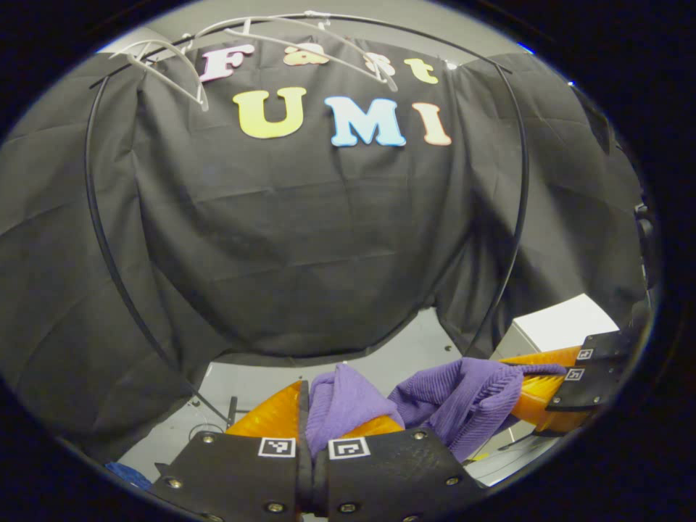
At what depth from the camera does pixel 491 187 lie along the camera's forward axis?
0.90 m

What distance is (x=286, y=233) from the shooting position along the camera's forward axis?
89.7 cm

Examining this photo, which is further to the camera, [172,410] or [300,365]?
[300,365]

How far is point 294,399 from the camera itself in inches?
3.85

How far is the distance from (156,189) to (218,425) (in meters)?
1.16

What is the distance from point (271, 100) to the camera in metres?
0.73

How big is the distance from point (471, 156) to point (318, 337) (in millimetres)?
1340

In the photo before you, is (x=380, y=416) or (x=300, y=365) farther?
(x=300, y=365)

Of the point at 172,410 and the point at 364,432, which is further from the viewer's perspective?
the point at 172,410

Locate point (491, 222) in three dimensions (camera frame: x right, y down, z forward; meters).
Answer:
(0.716, -0.208, 0.969)

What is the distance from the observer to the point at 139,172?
24.22 inches

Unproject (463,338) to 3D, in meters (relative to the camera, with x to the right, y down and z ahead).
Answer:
(0.750, 0.539, 1.262)

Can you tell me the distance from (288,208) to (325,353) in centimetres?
88.3

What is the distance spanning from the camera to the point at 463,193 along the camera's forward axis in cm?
106.8

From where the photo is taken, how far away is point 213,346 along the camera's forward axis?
0.95 meters

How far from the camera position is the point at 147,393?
509 mm

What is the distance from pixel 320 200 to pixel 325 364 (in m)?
0.91

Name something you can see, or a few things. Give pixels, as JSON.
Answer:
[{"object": "empty white hangers", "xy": [278, 40]}]
